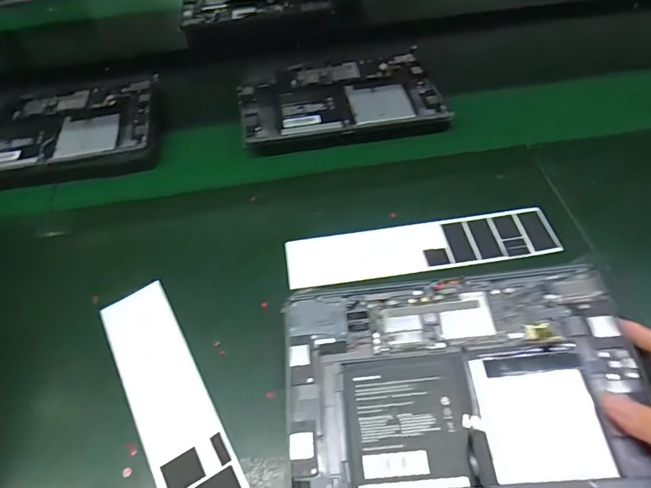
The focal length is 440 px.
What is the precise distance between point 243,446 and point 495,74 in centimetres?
86.4

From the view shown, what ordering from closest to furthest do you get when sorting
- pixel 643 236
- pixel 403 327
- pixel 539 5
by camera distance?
pixel 403 327, pixel 643 236, pixel 539 5

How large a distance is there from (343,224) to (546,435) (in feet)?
0.871

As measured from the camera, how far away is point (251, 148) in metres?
0.528

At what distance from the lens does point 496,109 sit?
936 millimetres

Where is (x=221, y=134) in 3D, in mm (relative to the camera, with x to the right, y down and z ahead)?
(-129, -135, 545)

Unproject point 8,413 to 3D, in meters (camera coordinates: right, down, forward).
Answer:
(-0.402, 0.215, 0.553)

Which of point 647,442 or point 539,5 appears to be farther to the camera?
point 539,5

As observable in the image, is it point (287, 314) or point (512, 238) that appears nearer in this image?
point (287, 314)

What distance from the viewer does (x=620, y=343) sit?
331 mm

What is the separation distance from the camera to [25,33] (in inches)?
39.35

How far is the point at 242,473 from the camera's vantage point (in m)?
0.335

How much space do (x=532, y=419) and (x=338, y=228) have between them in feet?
0.828

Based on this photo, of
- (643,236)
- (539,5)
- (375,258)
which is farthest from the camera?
(539,5)

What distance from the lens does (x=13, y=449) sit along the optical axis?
557 millimetres

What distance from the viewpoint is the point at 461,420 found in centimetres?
31.7

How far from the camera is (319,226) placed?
47.6 centimetres

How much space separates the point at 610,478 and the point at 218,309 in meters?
0.326

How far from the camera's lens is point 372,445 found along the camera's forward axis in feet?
1.034

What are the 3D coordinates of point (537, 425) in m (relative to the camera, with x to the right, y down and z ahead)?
(0.147, 0.127, 0.311)

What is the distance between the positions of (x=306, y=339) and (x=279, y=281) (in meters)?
0.085

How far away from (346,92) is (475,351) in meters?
0.383
